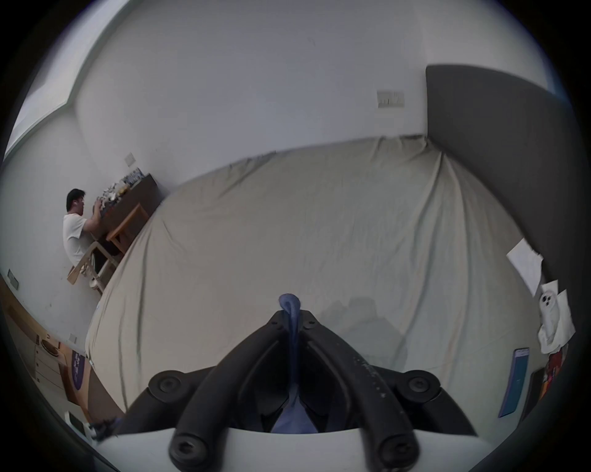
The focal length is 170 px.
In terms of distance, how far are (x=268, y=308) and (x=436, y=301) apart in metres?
0.37

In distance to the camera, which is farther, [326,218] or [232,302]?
[326,218]

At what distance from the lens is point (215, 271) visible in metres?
0.48

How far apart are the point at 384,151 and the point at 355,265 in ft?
2.34

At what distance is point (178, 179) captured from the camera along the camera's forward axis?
1264 millimetres

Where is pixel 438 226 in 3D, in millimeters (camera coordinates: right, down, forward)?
(402, -29, 384)

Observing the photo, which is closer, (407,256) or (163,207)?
(407,256)

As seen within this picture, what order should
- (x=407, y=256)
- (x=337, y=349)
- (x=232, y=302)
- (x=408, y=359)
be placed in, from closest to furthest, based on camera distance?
(x=337, y=349) < (x=408, y=359) < (x=407, y=256) < (x=232, y=302)

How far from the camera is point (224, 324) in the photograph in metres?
0.36

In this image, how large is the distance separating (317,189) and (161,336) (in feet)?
2.39

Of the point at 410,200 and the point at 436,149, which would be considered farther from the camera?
the point at 436,149

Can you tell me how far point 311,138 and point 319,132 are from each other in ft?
0.19

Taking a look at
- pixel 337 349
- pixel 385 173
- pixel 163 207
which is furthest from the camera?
pixel 163 207

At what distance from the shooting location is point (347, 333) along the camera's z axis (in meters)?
0.29

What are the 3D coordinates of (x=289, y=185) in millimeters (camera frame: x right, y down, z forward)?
(-27, -217, 717)

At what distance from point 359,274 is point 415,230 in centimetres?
21.0

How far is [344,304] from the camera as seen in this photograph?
33.2 centimetres

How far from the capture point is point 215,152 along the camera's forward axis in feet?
3.57

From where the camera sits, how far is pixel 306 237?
48.9cm

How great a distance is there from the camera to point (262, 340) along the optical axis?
73 mm

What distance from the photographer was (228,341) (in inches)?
12.88

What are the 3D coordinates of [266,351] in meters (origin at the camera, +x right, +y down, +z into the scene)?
(-0.013, 0.052, 0.067)

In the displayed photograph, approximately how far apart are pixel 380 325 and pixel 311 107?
1.08 m
